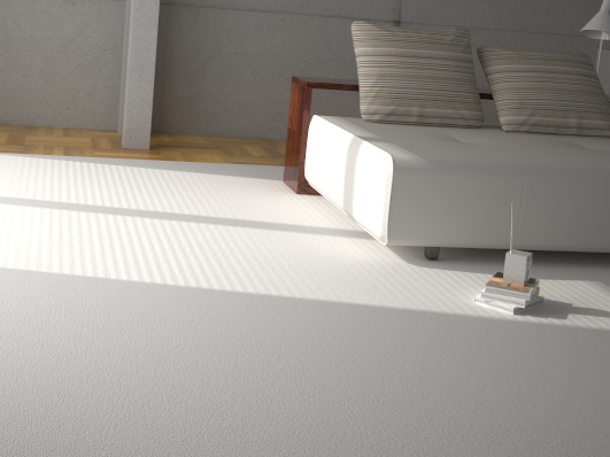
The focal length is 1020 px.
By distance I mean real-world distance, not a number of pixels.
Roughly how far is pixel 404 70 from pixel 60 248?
254 centimetres

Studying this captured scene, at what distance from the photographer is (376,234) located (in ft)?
16.4

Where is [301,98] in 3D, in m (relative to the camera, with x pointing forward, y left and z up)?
(6.39, 0.02, 0.82)

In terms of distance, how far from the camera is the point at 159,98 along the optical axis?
8.46 m

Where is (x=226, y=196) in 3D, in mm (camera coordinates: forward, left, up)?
(6151, 474, 192)

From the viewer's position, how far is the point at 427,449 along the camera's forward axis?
117 inches

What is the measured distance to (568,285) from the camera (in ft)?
16.0

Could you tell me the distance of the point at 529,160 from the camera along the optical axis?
5.14 m

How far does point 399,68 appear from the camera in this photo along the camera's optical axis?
20.2 ft

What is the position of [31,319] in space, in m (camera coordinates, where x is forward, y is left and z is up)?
(3.67, 0.99, -0.33)

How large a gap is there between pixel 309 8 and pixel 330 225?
3.48 meters

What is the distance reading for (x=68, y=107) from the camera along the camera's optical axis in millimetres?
8297

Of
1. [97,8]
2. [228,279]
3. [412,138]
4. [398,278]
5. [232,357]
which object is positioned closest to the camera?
[232,357]

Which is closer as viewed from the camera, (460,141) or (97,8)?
(460,141)

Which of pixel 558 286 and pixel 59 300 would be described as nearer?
pixel 59 300

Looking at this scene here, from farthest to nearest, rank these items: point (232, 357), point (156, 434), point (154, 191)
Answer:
point (154, 191), point (232, 357), point (156, 434)

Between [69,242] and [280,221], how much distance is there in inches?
51.9

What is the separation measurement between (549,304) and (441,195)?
75cm

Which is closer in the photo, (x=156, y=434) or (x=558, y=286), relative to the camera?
(x=156, y=434)

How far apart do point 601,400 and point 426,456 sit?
2.78 feet

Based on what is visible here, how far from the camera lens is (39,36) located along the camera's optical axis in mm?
8107

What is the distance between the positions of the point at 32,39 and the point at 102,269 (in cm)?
430

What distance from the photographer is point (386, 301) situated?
434 centimetres
